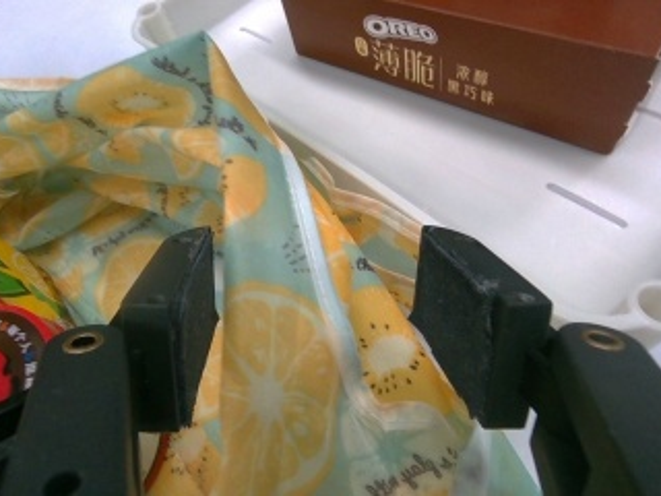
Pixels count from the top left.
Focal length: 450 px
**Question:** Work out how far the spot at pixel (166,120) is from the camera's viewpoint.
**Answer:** About 17.7 cm from the camera.

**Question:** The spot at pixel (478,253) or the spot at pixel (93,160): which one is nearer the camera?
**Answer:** The spot at pixel (478,253).

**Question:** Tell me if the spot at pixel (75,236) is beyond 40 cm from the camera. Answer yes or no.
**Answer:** no

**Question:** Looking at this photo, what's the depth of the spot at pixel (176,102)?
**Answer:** I'd say 16.7 cm.

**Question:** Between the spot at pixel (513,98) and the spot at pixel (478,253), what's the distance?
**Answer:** Roughly 15.4 cm.

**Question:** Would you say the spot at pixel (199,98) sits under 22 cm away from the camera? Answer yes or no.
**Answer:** yes

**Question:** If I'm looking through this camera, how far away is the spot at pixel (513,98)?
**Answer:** Somewhere near 21.9 cm.

